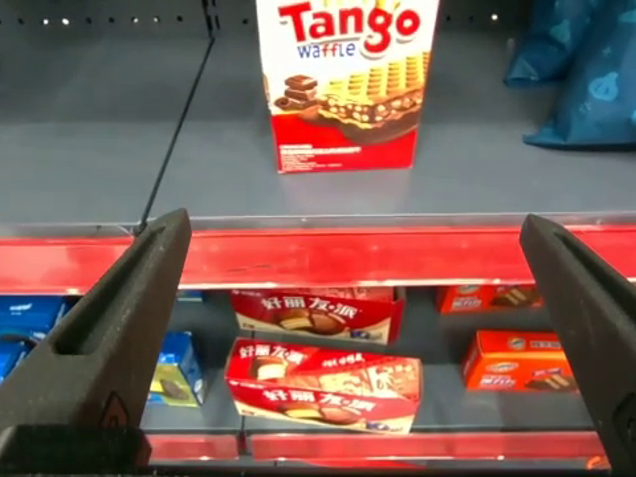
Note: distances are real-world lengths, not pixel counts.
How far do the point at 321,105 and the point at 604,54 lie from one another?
0.187 meters

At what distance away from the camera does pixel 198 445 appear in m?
0.582

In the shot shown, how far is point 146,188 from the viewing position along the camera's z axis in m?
0.297

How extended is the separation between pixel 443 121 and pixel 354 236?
139 mm

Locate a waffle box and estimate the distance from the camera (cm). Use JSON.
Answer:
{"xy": [346, 82], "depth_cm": 25.4}

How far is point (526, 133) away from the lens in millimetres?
329

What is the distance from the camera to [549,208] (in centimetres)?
27.4

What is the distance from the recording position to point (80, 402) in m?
0.067

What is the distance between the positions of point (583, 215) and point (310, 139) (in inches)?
7.08

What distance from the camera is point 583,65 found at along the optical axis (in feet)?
0.952

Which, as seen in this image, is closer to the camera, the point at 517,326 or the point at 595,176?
the point at 595,176

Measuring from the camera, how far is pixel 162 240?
0.104 metres

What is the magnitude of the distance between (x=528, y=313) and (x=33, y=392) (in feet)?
2.291

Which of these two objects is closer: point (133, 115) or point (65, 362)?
point (65, 362)

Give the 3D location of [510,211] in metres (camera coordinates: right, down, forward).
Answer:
(0.121, -0.017, 0.273)

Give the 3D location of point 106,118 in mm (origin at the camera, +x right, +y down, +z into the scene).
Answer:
(-172, -97, 354)

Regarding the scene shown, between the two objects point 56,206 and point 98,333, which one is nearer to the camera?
point 98,333

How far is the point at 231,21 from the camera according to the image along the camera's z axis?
1.516ft
